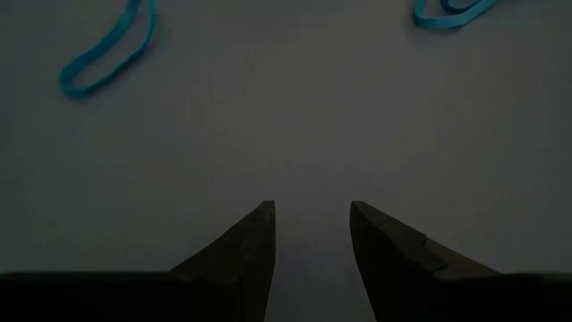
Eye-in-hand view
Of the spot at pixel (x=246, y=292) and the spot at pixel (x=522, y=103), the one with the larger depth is the spot at pixel (x=522, y=103).
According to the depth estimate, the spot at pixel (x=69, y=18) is 18.5 centimetres from the camera.
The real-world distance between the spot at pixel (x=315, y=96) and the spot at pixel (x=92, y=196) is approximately 12.2 centimetres.
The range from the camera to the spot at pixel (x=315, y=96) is 15.9 centimetres.
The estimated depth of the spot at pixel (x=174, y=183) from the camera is 13.9 centimetres.
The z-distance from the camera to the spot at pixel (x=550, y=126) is 15.1 centimetres.
